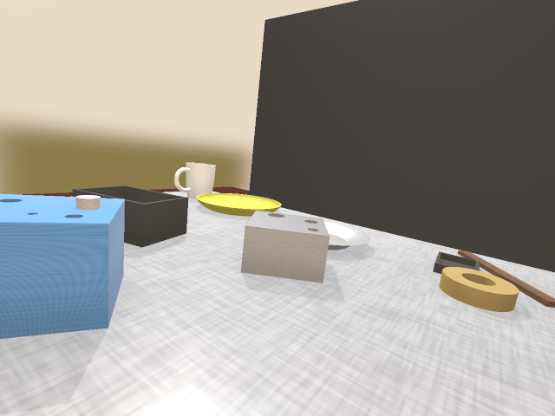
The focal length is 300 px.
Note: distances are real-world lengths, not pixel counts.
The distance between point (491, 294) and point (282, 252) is 212 mm.
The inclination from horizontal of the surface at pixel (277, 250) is 90 degrees.
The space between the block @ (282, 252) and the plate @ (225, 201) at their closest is 172 mm.
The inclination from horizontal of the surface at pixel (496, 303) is 90 degrees.
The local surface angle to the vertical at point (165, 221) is 0 degrees.
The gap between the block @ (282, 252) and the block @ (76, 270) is 114 mm.
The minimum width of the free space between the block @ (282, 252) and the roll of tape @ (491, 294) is 136 mm.
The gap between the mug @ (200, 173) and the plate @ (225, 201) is 22 mm.
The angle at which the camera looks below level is 10 degrees.
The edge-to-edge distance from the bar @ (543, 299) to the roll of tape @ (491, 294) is 37 mm.
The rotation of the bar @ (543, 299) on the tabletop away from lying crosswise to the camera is 87 degrees.
